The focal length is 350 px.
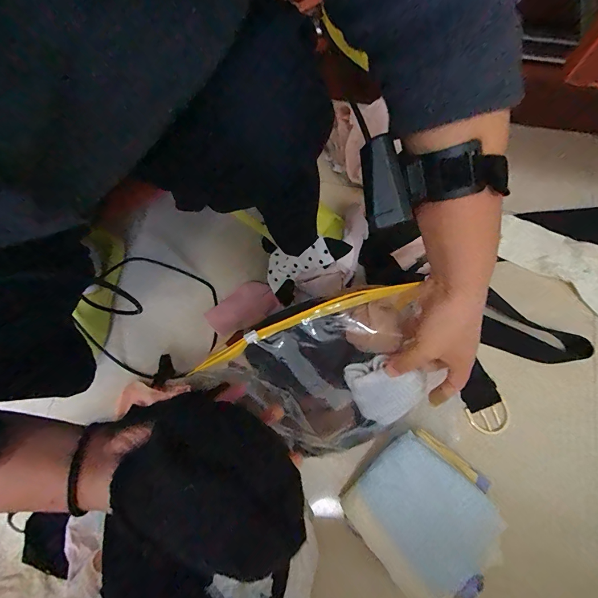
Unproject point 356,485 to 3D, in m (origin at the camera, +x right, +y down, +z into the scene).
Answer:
(0.077, 0.247, 0.462)

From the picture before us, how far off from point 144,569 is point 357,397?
0.900ft

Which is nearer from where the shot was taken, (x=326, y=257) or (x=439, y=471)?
(x=439, y=471)

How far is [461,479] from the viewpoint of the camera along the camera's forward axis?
437 mm

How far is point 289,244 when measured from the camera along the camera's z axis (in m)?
0.456

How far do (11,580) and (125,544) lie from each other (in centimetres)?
23.7

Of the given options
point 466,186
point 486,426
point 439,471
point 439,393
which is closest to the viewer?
point 466,186

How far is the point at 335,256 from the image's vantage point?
0.522m

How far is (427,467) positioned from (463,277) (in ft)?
0.947

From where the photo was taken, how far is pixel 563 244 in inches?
22.05

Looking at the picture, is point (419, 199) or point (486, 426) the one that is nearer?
point (419, 199)

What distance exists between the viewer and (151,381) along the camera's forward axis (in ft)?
1.746

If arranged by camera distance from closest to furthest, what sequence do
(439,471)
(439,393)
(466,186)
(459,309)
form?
1. (466,186)
2. (459,309)
3. (439,393)
4. (439,471)

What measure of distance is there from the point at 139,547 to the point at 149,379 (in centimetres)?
23.0

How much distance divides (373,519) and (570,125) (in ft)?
2.418

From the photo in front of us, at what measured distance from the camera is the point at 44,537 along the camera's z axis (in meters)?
0.448

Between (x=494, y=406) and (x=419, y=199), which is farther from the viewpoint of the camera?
(x=494, y=406)

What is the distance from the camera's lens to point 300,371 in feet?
1.077

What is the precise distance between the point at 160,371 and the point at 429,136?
48.0 cm

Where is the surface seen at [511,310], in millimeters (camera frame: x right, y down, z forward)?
(332, 18, 546)

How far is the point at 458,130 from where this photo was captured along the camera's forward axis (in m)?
0.239

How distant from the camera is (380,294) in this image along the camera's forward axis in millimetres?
323

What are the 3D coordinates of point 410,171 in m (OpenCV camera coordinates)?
(0.085, -0.097, 0.267)
